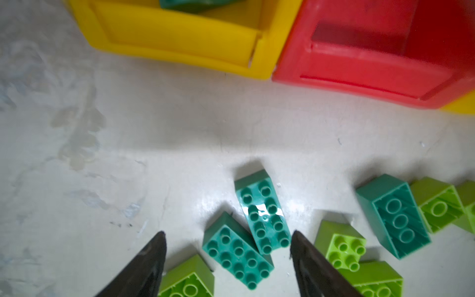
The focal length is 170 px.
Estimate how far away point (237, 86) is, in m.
0.143
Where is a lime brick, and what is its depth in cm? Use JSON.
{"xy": [188, 281], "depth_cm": 15.4}
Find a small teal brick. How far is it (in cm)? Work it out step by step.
Location: (228, 242)
Opposite edges: (210, 226), (266, 277)
Size in the image = sqrt((266 - 210)**2 + (277 - 226)**2) = 76 px
True size ~ 6.7 cm
Distance = focal length * true size / size in the image = 170 * 6.7 / 76 = 15.0 cm
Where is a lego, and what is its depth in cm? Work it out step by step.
Location: (256, 194)
Opposite edges: (249, 175), (277, 248)
Size in the image = sqrt((277 - 249)**2 + (248 - 175)**2) = 78 px
True size ~ 6.6 cm
Distance = focal length * true size / size in the image = 170 * 6.6 / 78 = 14.4 cm
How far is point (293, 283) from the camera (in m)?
0.180
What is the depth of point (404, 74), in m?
0.103
